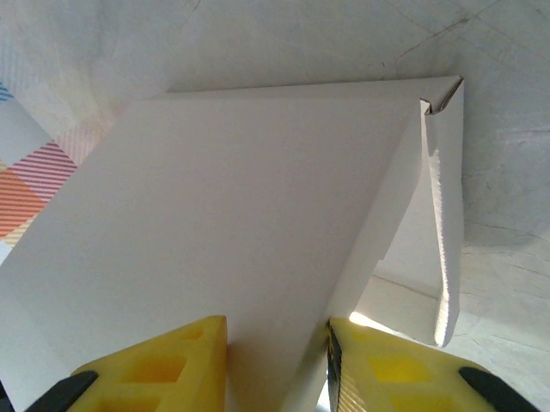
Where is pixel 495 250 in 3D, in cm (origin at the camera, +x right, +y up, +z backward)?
(10.8, -2.1, -16.1)

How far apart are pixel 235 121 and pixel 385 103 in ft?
0.222

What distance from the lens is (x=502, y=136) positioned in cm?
12.4

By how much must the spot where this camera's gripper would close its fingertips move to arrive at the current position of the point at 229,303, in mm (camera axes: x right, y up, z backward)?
(-14, 6, -10)

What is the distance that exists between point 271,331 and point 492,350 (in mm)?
199

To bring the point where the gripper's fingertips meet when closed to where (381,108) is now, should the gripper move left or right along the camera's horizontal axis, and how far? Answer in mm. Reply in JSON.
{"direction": "right", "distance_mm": 36}

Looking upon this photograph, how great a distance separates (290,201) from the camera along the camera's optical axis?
113 millimetres

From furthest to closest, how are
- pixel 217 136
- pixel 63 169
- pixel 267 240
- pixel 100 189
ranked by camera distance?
pixel 63 169, pixel 100 189, pixel 217 136, pixel 267 240

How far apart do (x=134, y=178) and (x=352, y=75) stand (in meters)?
0.114

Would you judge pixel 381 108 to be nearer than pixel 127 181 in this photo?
Yes

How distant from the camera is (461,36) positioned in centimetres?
11.1

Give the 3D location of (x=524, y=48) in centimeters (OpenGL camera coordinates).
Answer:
(7.8, 4.9, -10.3)

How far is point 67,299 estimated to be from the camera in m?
0.143

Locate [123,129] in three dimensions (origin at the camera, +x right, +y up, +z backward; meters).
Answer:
(-0.091, 0.048, -0.207)

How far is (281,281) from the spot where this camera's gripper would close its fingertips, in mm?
15

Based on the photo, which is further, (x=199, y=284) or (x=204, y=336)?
(x=199, y=284)

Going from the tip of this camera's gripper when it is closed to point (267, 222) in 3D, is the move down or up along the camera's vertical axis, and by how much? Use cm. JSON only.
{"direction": "up", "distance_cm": 3.0}

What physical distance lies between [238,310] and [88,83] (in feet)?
1.015

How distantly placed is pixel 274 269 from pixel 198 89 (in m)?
0.158

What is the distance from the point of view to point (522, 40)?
0.335 feet

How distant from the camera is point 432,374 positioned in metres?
0.062

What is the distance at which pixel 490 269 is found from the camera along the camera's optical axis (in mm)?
171

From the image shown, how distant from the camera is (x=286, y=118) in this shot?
0.136 meters

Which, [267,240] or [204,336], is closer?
[204,336]

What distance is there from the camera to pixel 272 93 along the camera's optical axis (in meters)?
0.157

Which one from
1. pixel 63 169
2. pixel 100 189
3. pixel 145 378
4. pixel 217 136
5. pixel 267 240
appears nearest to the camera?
pixel 145 378

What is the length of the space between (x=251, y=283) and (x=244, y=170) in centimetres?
4.8
